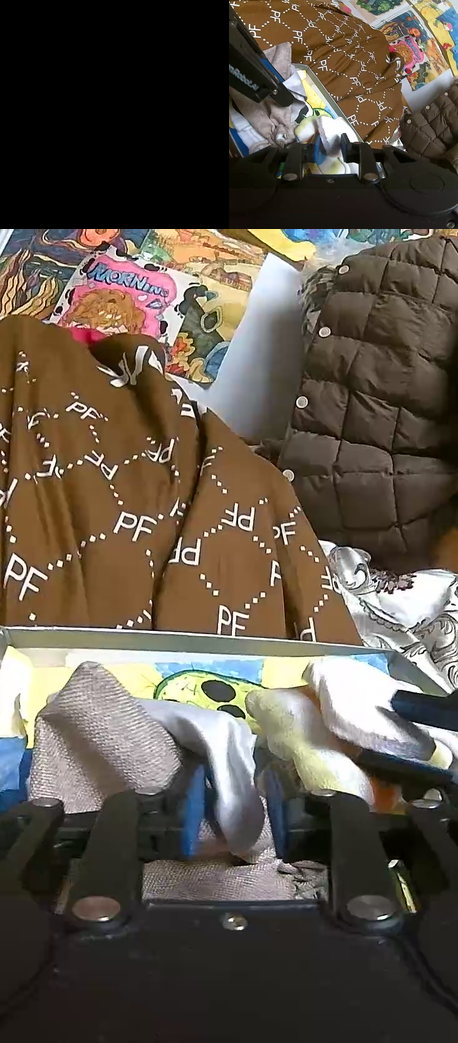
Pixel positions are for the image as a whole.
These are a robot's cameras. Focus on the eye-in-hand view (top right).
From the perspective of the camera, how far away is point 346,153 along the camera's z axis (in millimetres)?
99

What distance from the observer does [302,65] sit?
1.118 feet

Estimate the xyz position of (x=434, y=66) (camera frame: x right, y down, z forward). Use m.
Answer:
(0.669, -0.340, 0.790)

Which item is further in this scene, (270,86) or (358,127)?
(358,127)

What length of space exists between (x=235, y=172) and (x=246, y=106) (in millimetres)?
142

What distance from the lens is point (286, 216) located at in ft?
0.113

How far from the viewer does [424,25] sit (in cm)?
69.4

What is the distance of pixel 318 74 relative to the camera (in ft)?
1.291

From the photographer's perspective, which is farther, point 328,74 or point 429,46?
point 429,46

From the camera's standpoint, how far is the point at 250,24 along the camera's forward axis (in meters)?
0.213

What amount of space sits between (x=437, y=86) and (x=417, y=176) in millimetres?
1052

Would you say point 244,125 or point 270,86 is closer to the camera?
point 270,86

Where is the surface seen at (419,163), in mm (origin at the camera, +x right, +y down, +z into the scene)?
(43, 28, 65)

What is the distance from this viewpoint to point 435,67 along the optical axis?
788mm

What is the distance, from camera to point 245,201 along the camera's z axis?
3.5 centimetres

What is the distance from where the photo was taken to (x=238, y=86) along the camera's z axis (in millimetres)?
80

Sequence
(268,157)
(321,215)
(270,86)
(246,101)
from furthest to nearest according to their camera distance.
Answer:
1. (246,101)
2. (270,86)
3. (268,157)
4. (321,215)

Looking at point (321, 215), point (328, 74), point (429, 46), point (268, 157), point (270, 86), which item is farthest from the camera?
point (429, 46)

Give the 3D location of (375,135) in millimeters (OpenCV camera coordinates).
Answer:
(102, 68, 423)

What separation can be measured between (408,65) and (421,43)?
199 millimetres

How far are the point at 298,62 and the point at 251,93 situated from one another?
29.6 centimetres

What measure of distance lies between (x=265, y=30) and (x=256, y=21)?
0.039m

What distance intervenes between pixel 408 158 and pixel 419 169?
1.6 centimetres
